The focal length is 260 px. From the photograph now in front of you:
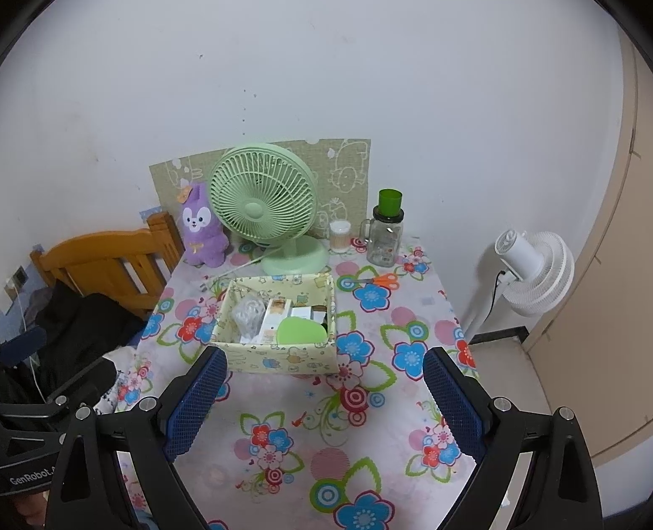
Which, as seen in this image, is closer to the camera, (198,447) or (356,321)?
(198,447)

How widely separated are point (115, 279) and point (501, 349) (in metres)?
1.924

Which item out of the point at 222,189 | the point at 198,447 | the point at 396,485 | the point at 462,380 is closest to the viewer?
the point at 462,380

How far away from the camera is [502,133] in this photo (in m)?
0.538

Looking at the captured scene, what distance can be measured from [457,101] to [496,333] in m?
1.244

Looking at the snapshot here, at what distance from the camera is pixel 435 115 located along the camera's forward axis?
52.8cm

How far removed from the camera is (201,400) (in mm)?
81

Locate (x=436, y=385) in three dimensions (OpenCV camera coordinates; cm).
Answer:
(4.7, 5.1, 9.5)

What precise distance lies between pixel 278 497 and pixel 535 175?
1.053m

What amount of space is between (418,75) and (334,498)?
2.732 ft

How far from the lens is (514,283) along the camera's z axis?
2.164 feet

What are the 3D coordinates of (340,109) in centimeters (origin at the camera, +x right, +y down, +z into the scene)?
(3.4, -36.3, 52.4)

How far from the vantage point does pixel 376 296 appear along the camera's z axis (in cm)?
56.3

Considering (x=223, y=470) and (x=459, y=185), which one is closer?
(x=223, y=470)

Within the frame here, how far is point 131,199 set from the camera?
2.001 feet

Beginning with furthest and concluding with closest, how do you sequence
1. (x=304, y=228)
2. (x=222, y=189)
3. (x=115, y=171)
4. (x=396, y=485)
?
(x=115, y=171), (x=304, y=228), (x=222, y=189), (x=396, y=485)

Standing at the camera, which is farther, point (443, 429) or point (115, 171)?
point (115, 171)

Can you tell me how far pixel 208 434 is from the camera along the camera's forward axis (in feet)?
1.071

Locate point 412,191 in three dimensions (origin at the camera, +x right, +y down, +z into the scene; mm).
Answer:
(236, -205, 666)

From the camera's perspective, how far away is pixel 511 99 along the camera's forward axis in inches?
18.43

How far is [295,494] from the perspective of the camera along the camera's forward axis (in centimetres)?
26.0

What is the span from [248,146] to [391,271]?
0.432m

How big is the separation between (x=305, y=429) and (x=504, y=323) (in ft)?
4.264
